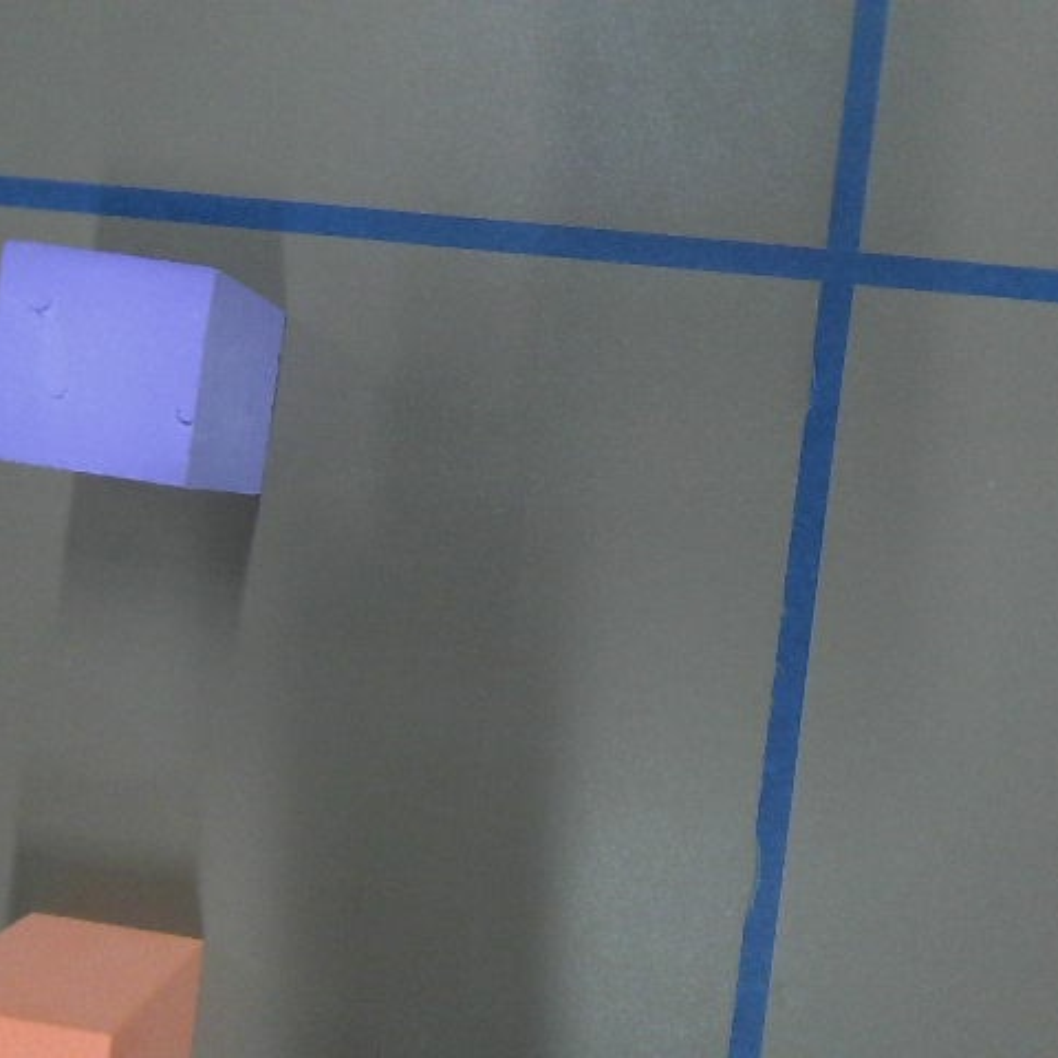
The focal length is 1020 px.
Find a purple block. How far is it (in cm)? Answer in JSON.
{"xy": [133, 364], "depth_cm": 27.2}
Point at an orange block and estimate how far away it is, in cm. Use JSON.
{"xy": [58, 986], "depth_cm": 28.8}
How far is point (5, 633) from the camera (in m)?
0.341
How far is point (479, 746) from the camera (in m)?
0.330
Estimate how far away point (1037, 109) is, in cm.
31.5
